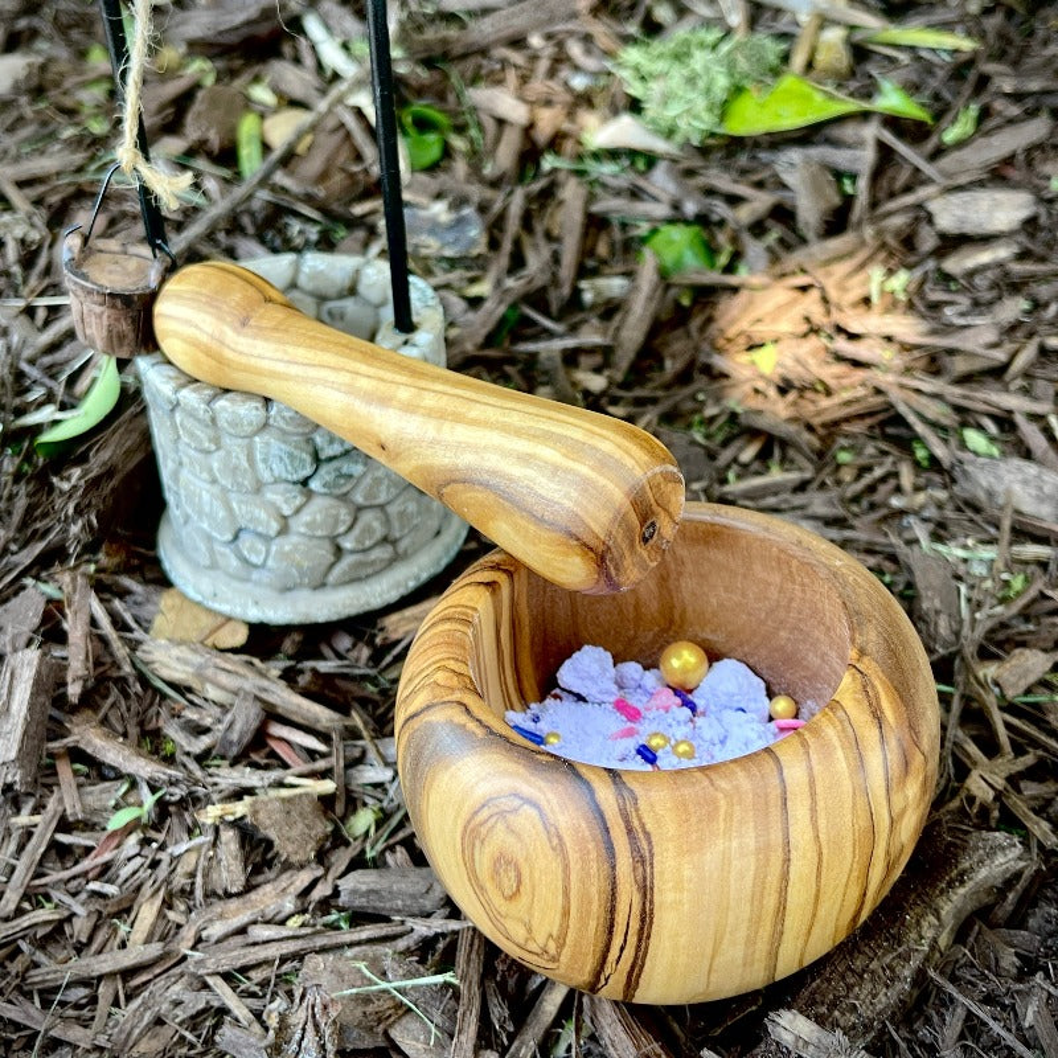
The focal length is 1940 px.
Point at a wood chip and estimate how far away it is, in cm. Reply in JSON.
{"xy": [234, 680], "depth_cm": 45.8}
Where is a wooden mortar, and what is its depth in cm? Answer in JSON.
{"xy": [673, 829], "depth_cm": 34.8}
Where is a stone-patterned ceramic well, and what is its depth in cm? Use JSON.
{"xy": [294, 472], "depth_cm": 44.8}
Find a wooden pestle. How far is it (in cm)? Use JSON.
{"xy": [443, 429], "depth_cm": 38.8}
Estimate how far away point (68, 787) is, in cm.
43.7
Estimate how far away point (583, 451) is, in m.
0.37
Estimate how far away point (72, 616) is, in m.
0.47
